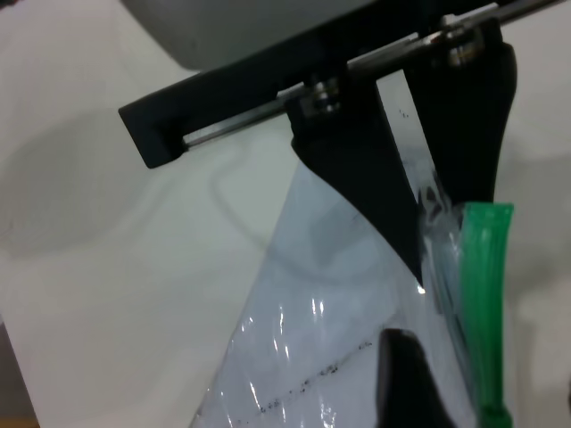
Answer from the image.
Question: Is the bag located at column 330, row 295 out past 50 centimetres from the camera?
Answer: no

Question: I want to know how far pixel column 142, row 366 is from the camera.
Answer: Its depth is about 34.7 centimetres.

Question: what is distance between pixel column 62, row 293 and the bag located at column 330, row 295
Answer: Around 20.1 centimetres.

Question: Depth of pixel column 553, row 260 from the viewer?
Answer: 27.4 centimetres from the camera.

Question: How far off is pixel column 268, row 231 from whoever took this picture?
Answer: The camera is 34.2 centimetres from pixel column 268, row 231.

